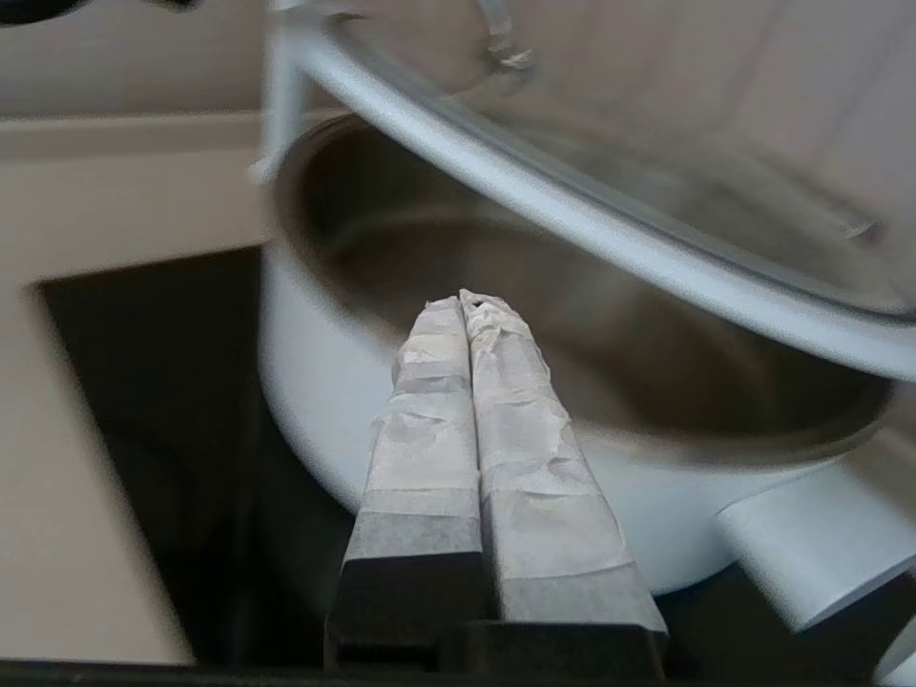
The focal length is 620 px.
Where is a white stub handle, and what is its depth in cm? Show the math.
Location: (823, 543)
Endpoints: (795, 480), (863, 596)
Size in pixels = sqrt((863 - 795)^2 + (596 - 480)^2) = 134 px
True size ≈ 4.6 cm
Distance from the camera = focal length * true size / size in pixels = 620 * 4.6 / 134 = 21.3 cm
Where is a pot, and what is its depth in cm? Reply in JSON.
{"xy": [317, 383], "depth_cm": 26.7}
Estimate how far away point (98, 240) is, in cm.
42.0
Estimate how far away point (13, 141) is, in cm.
47.6
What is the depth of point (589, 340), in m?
0.412
